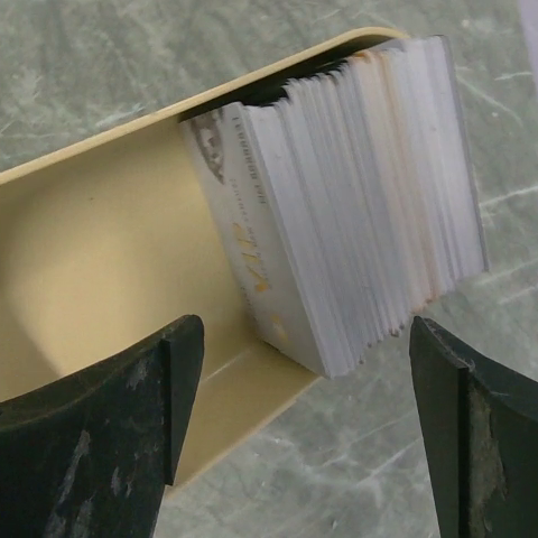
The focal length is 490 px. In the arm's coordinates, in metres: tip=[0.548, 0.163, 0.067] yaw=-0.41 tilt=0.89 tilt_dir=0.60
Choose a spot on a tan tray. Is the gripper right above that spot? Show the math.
Tan tray: pixel (62, 257)
Where the gripper would land: (300, 325)
Gap right in the picture ≈ -0.061 m
Gap up in the picture ≈ 0.020 m
Picture right, in the arm's axes = (cos(yaw), sin(yaw)) = (cos(-0.41), sin(-0.41)) = (0.917, -0.399)
Picture up, in the arm's axes = (-sin(yaw), cos(yaw)) = (0.399, 0.917)
Move = gap right × picture right + gap up × picture up = -0.061 × (0.917, -0.399) + 0.020 × (0.399, 0.917) = (-0.048, 0.043) m
Target = tip + move = (0.548, 0.163) + (-0.048, 0.043) = (0.500, 0.206) m
Length of the move = √((-0.048)² + 0.043²) = 0.064 m
Lined up (within 0.02 m)? 0.064 ≥ 0.02, so no
